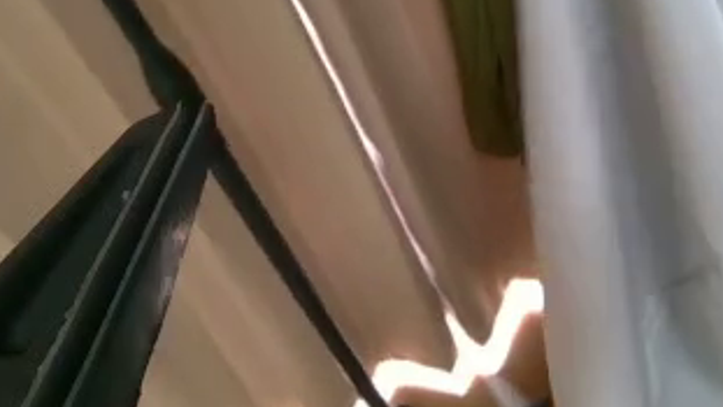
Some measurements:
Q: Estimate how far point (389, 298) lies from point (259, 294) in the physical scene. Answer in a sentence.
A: The straight-line distance between point (259, 294) and point (389, 298) is 183 millimetres.
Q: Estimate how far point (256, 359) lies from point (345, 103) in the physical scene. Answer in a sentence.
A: The straight-line distance between point (345, 103) and point (256, 359) is 384 millimetres.
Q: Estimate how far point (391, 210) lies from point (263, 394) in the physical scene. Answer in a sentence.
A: The straight-line distance between point (263, 394) and point (391, 210) is 326 millimetres.
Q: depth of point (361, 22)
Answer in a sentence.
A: Point (361, 22) has a depth from the camera of 780 millimetres.
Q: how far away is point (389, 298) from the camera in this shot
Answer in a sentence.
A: Seen from the camera, point (389, 298) lies at a depth of 1032 millimetres.
